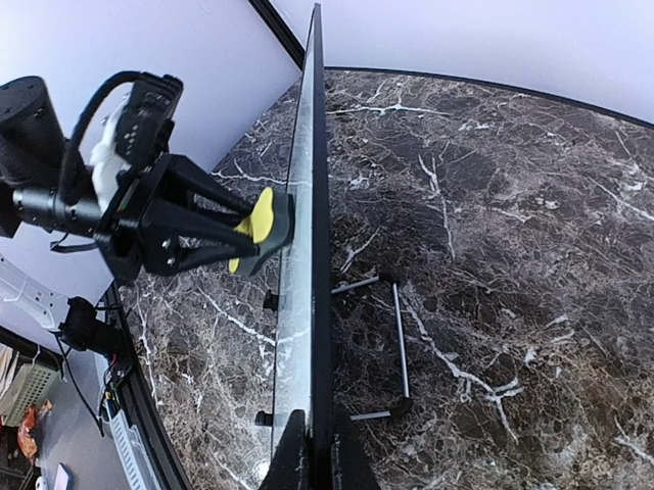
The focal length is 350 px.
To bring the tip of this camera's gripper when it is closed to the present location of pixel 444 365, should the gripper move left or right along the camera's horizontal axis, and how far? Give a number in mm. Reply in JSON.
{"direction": "right", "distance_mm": 117}

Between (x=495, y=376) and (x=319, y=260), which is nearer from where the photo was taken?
(x=319, y=260)

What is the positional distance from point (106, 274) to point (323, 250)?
821 millimetres

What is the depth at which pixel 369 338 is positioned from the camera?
13.98 inches

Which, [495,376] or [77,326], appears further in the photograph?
[77,326]

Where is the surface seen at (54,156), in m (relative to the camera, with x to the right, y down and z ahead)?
(-0.181, -0.061, 0.188)

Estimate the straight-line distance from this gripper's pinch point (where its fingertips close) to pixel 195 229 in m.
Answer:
0.157

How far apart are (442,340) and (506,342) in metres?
0.062

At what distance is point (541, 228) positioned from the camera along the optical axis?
312 mm

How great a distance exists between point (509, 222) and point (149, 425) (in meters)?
0.563

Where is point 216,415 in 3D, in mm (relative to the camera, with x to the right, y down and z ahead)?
(-130, 218, 399)

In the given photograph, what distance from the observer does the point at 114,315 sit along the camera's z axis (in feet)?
2.176

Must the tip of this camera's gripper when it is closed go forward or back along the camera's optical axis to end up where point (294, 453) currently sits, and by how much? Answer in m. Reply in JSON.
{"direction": "back", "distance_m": 0.024}

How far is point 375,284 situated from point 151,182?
0.260m

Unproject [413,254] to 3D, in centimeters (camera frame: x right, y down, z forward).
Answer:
(10.6, 1.0, 38.0)

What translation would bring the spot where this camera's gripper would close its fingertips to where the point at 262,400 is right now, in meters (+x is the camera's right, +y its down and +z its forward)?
(-0.066, 0.130, 0.286)

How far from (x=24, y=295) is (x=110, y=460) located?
0.313 m

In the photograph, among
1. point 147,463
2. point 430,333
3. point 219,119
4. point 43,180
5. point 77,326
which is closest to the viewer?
point 43,180

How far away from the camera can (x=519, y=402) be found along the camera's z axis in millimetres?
244

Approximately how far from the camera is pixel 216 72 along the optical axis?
72.0 cm

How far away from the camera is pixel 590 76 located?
325 millimetres

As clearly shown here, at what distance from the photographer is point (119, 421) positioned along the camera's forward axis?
19.23 inches

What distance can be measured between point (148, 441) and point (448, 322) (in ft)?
1.498

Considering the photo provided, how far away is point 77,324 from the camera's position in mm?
501

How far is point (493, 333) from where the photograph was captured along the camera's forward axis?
290mm

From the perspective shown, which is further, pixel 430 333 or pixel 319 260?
pixel 430 333

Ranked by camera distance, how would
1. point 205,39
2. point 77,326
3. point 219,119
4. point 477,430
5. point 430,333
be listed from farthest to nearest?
point 219,119
point 205,39
point 77,326
point 430,333
point 477,430
